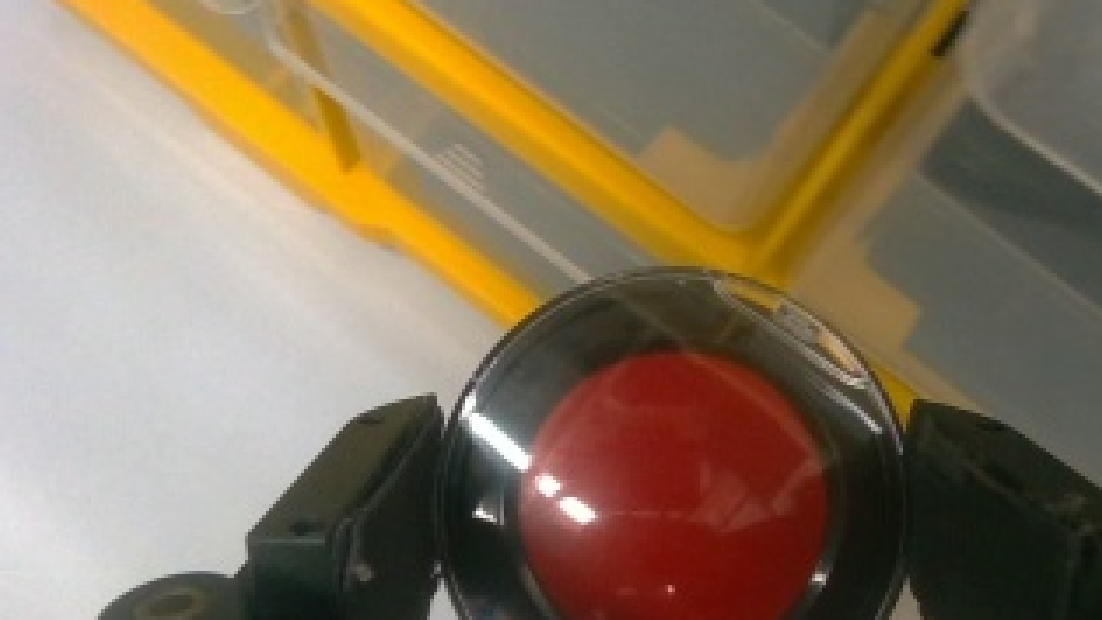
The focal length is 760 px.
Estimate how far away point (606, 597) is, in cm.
8.4
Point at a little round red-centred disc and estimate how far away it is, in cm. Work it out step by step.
Pixel: (673, 520)
Edges: (519, 507), (827, 507)
Size in pixels = 827 - 519 = 308 px
Physical size ≈ 3.4 cm
Depth = focal length · physical size / size in pixels = 760 · 3.4 / 308 = 8.4 cm
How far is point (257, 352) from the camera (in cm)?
24.6
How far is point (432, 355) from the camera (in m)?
0.25
